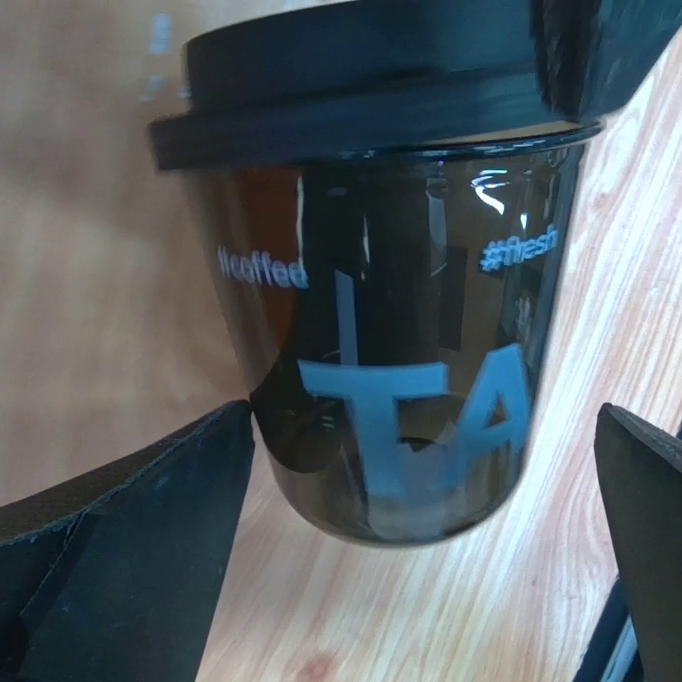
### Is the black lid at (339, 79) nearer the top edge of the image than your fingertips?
Yes.

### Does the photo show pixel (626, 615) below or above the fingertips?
Pixel (626, 615) appears below the fingertips in the photo.

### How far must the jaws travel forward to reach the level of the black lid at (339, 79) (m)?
The forward distance from the fingertips along the tool axis to the black lid at (339, 79) is 0.006 m.

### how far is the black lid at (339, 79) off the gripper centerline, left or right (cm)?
The lateral move that lines the hand up with the black lid at (339, 79) is 1.2 cm left.

